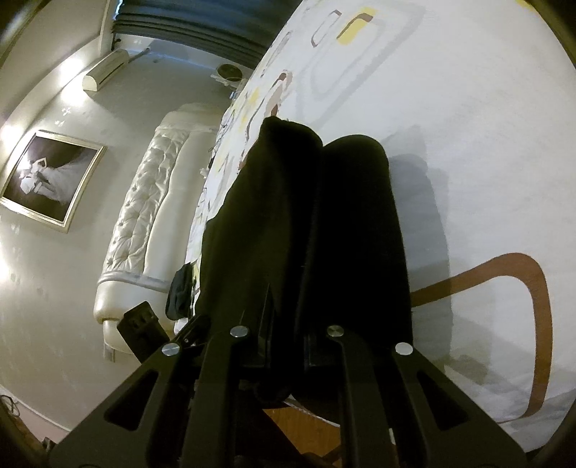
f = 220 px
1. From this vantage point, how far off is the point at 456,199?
approximately 8.9 centimeters
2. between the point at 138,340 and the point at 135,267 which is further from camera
the point at 135,267
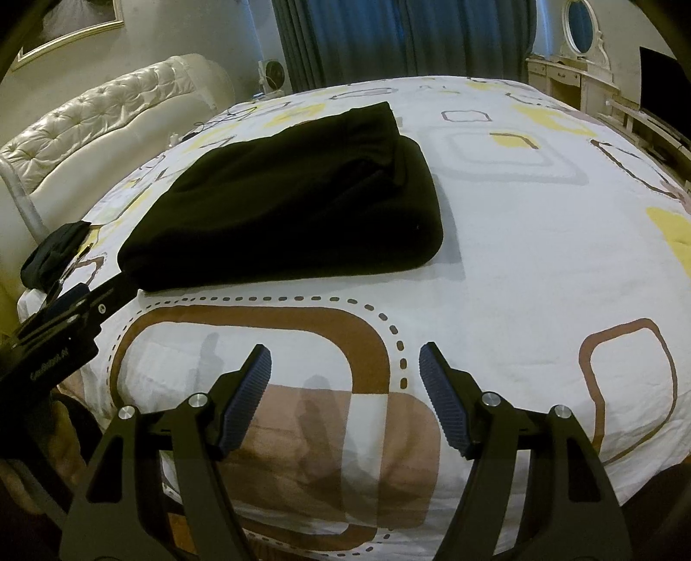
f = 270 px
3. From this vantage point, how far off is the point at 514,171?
approximately 25.6 centimeters
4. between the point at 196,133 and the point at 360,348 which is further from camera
the point at 196,133
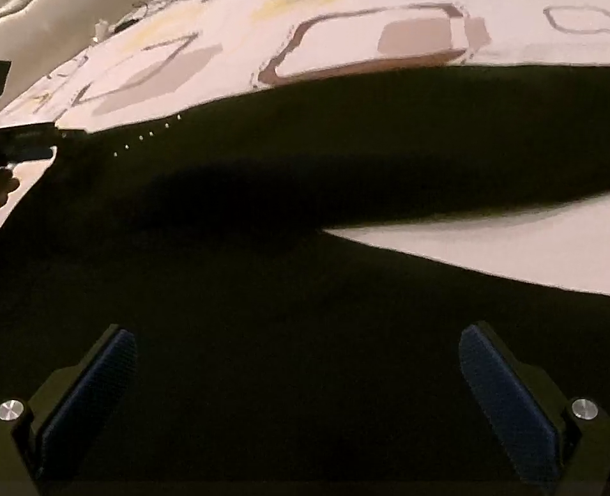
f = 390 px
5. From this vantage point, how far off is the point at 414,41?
approximately 38.6 centimeters
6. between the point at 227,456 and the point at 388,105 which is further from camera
the point at 388,105
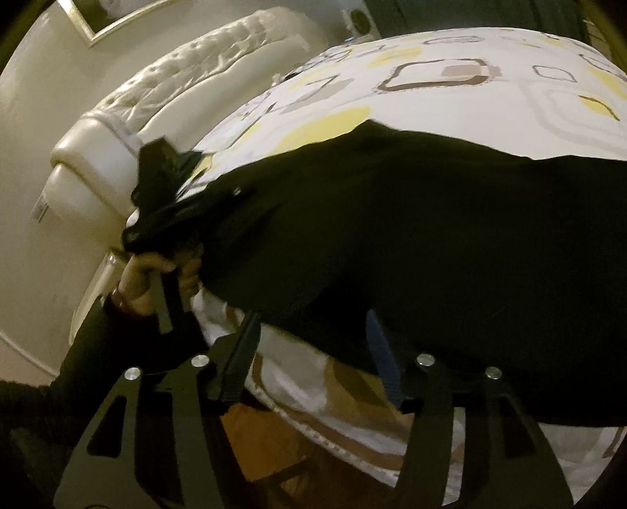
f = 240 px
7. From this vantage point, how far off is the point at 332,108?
approximately 42.7 centimeters
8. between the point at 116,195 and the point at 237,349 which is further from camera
the point at 116,195
